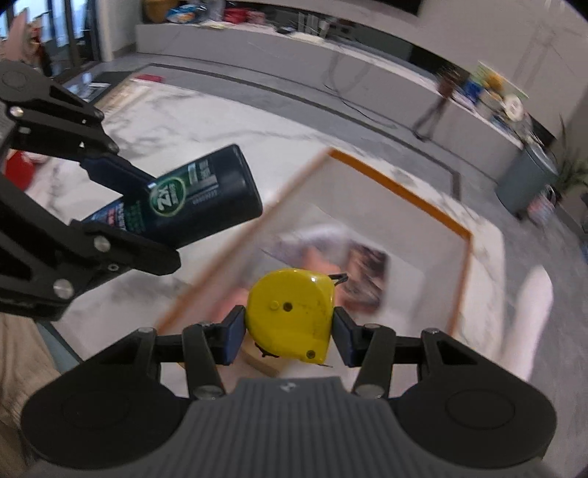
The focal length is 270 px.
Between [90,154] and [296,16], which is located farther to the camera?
[296,16]

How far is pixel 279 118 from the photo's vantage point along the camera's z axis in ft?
1.815

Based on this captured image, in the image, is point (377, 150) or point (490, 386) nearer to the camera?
point (490, 386)

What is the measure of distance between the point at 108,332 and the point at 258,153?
377 millimetres

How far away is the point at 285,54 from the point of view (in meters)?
1.425

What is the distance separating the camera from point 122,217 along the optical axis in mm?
117

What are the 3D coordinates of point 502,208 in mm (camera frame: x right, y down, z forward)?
(1218, -223, 1211)

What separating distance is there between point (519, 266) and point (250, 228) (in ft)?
4.520

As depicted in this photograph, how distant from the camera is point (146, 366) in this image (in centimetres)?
6.3

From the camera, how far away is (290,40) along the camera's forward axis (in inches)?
52.53

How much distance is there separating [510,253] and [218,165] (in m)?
1.442

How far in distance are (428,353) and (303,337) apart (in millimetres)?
69

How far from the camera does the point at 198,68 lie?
1.592 m

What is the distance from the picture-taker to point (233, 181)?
0.370 feet

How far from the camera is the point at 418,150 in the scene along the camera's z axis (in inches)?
52.52

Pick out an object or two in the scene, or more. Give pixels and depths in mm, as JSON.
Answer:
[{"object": "yellow tape measure", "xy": [290, 313], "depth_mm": 135}]

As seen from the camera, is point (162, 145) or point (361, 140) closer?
point (162, 145)

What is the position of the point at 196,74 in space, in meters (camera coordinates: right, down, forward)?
(-0.638, -1.190, 1.549)
